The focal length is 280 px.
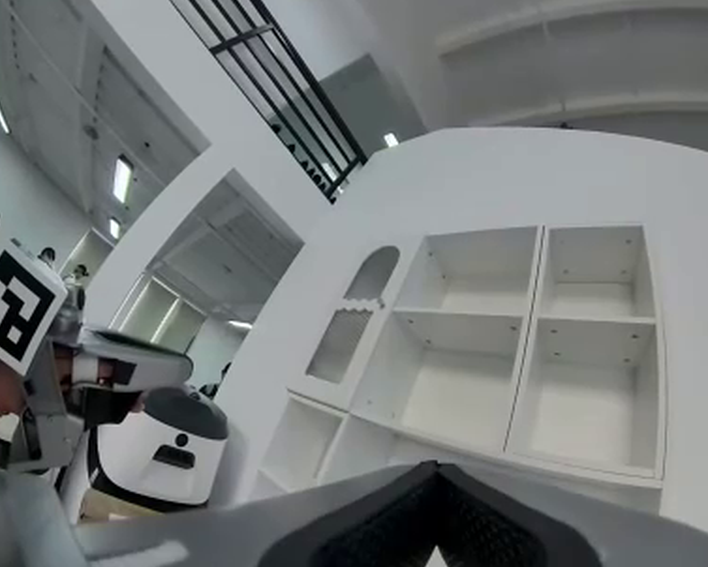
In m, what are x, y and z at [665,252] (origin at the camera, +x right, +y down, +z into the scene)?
(0.953, -0.147, 0.553)

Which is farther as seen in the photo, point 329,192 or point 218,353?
point 218,353

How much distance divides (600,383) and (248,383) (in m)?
1.584

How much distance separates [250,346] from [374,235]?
0.995 m

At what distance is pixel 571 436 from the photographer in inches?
18.64

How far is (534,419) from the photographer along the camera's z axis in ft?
1.725

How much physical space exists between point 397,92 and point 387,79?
197 millimetres

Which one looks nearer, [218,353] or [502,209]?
[502,209]

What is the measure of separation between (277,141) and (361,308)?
171.3 centimetres

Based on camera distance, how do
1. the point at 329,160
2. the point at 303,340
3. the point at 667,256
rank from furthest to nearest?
1. the point at 329,160
2. the point at 303,340
3. the point at 667,256

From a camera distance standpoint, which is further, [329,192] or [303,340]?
[329,192]

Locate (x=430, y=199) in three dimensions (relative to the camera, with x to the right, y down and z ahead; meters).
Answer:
(0.410, -0.476, 1.533)

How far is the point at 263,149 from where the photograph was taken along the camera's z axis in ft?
6.516

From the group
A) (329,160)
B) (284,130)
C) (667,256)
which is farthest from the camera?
(329,160)

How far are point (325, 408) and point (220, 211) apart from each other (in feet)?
7.578

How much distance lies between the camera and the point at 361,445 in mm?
686

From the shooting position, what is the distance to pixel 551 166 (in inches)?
45.02

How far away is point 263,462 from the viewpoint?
0.759 m

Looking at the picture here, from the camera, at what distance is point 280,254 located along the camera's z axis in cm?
261.2

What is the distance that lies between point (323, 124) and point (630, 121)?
3.930 meters

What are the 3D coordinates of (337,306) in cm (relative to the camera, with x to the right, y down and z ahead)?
(-5.7, 7.7, 96.5)

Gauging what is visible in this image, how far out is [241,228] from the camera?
2580 millimetres

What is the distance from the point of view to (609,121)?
2666mm
